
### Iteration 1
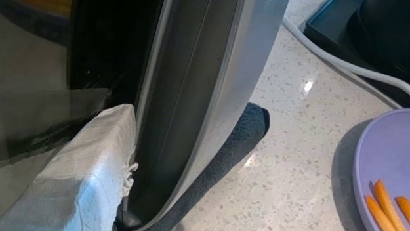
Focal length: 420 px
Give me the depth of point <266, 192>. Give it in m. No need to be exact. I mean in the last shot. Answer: 0.31 meters
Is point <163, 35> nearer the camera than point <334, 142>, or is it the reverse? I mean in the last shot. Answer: point <163, 35>

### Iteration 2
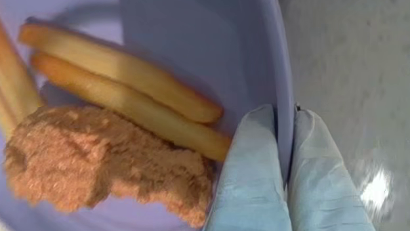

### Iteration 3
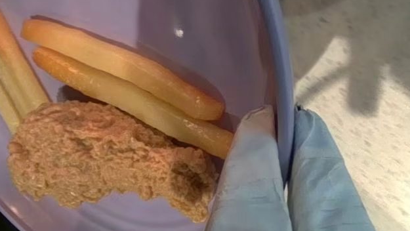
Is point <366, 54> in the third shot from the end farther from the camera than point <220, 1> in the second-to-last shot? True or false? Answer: true
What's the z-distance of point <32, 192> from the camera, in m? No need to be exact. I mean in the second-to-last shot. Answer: 0.16 meters
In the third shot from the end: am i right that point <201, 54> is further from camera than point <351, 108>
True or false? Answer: false
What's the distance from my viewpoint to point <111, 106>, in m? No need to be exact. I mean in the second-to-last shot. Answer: 0.17 meters
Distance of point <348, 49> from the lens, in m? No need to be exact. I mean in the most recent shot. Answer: 0.24 meters
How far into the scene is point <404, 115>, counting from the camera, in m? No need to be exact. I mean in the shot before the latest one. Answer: 0.17 meters
